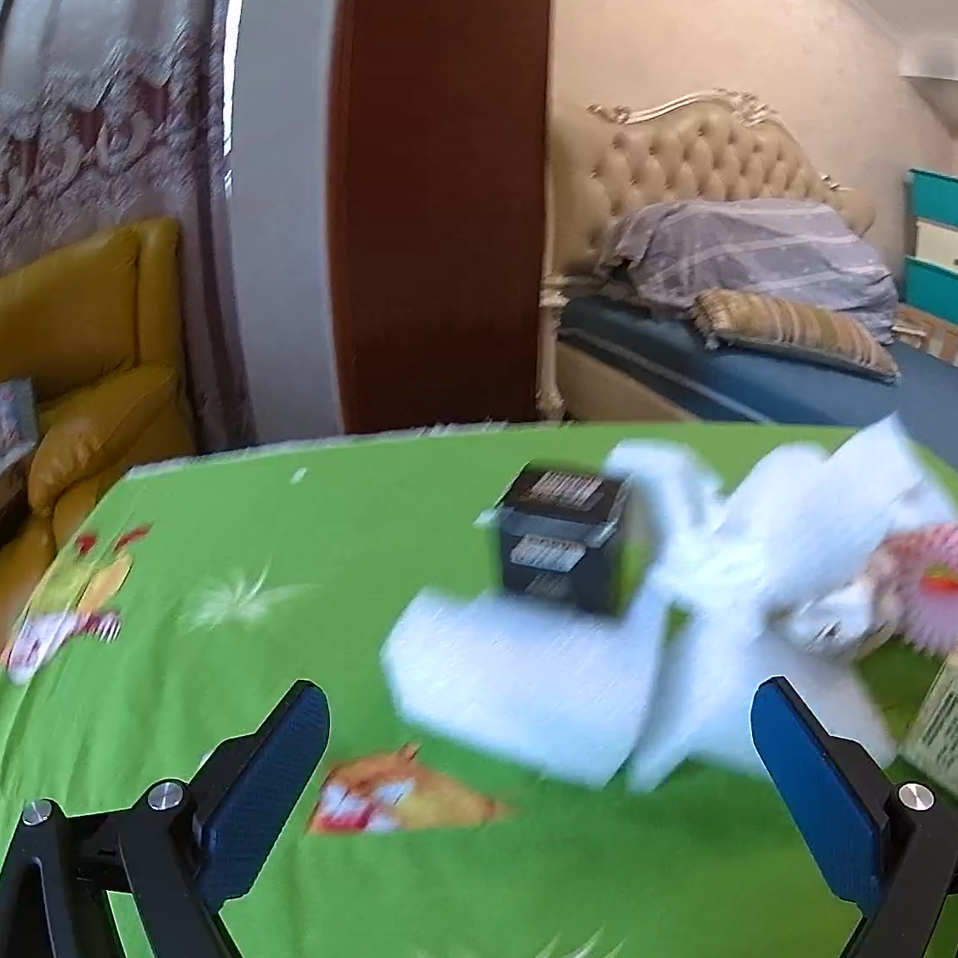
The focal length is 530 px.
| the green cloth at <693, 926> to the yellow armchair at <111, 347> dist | 153 centimetres |
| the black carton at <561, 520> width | 4 centimetres |
